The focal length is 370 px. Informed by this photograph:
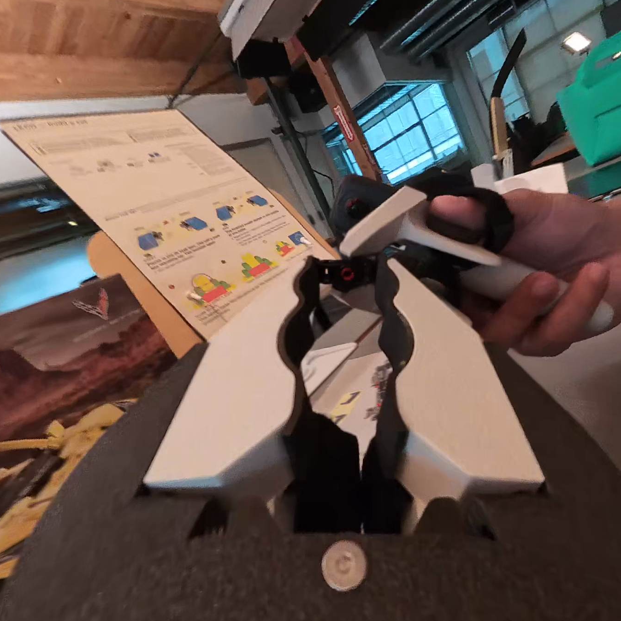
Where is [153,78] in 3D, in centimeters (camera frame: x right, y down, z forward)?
(-170.6, -259.6, 434.5)

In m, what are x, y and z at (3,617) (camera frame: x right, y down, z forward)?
(-0.040, 0.040, 0.055)

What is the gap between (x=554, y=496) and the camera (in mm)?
58

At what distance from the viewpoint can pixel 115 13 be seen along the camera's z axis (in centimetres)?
351.2

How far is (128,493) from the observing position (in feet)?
0.22

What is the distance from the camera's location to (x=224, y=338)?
0.10m

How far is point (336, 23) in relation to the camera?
2.716ft

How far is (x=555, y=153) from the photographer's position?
93.49 inches

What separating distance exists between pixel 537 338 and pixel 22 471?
365 mm

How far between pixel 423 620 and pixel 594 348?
14.32 inches

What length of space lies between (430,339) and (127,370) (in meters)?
0.36

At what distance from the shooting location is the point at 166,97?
4462 mm

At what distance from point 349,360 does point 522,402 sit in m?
0.53

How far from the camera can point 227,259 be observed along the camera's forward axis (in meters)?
0.57

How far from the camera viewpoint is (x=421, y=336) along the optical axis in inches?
3.74

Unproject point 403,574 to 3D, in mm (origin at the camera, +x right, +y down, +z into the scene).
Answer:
(13, 35, 48)
